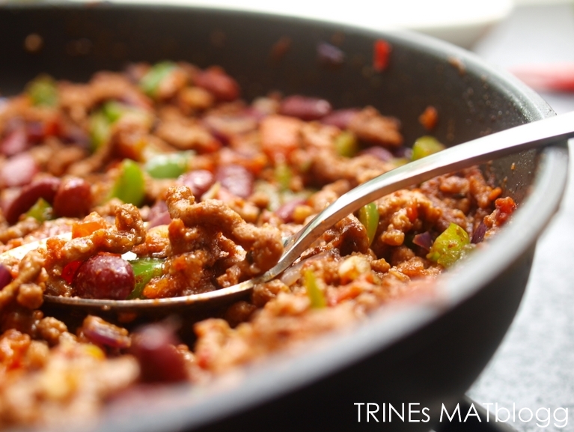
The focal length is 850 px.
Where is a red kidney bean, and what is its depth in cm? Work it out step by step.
Location: (104, 278)
Opposite edges: (73, 281), (134, 276)
Apparent span = √((134 − 73)² + (281 − 276)²) = 61 px
Actual span ≈ 1.5 cm
Distance from the camera = focal length × actual span / apparent span = 850 × 1.5 / 61 = 20.9 cm
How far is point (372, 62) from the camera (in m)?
0.298
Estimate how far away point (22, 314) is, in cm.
20.3
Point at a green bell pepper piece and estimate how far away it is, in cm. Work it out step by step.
Location: (450, 245)
Opposite edges: (434, 261), (465, 230)
Apparent span = √((465 − 434)² + (261 − 230)²) = 44 px
Actual span ≈ 1.1 cm
Distance from the camera = focal length × actual span / apparent span = 850 × 1.1 / 44 = 21.3 cm
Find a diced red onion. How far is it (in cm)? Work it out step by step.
Location: (105, 334)
Opposite edges: (84, 325), (129, 344)
Apparent span = √((129 − 84)² + (344 − 325)²) = 49 px
Actual span ≈ 1.1 cm
Distance from the camera = focal length × actual span / apparent span = 850 × 1.1 / 49 = 19.1 cm
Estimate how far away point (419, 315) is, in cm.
14.7
